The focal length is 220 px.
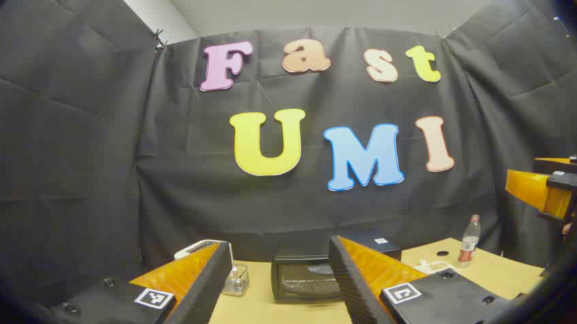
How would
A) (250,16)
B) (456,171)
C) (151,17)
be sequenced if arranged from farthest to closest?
(250,16)
(151,17)
(456,171)

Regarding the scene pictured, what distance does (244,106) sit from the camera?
1052 mm

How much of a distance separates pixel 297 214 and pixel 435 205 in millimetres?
689

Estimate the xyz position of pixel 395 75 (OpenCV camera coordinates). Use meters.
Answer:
(0.626, -0.542, 1.045)

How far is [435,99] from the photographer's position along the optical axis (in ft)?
3.29

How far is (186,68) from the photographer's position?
110.5 centimetres

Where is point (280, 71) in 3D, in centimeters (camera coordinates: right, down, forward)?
(-3.7, -56.3, 109.7)

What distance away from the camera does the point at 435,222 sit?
860 millimetres

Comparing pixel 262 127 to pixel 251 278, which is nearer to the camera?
pixel 251 278

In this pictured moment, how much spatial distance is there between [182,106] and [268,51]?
0.63 metres

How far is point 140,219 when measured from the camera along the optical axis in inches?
35.23

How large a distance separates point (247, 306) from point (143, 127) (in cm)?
105.5

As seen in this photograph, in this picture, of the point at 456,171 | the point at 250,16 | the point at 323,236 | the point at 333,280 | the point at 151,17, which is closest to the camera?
the point at 333,280

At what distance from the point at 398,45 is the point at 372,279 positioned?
1514mm

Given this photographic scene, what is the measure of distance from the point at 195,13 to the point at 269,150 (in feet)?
7.38

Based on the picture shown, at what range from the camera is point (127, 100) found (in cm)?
85.8

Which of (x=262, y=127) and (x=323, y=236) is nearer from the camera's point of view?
(x=323, y=236)

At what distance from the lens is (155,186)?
0.94m

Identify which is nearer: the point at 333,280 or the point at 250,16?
the point at 333,280

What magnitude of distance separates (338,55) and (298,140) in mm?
638

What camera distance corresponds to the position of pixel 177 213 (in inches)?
36.98

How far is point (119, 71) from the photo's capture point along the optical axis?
78.6 centimetres

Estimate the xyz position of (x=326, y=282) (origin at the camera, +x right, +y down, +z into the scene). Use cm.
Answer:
(11.5, 39.6, 53.0)
